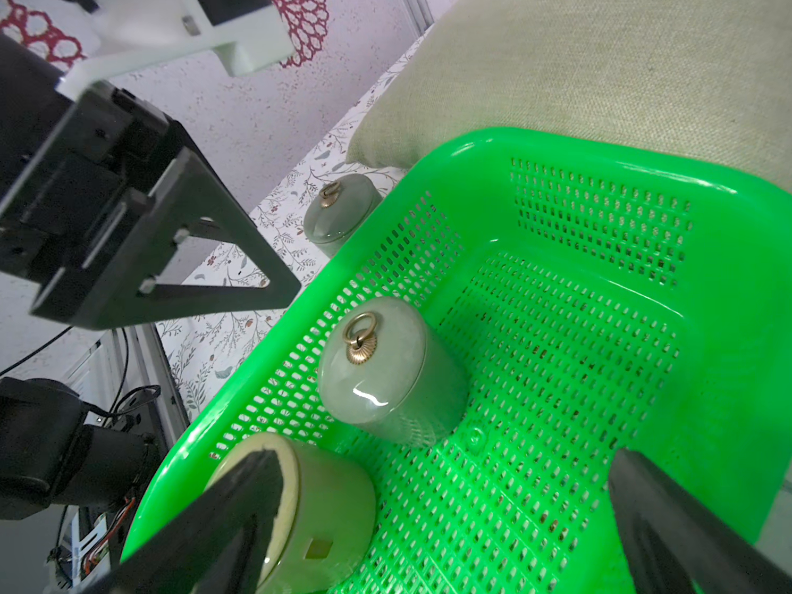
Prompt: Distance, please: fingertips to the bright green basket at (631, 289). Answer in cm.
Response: 23.2 cm

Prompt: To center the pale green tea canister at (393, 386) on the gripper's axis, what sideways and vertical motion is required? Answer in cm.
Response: left 3.2 cm, down 6.5 cm

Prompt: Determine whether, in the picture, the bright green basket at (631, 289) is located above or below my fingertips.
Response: above

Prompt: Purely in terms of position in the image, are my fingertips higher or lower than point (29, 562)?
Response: higher

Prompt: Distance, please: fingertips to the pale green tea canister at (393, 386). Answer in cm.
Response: 12.2 cm

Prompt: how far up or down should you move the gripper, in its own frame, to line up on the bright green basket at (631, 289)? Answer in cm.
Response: down 4.6 cm

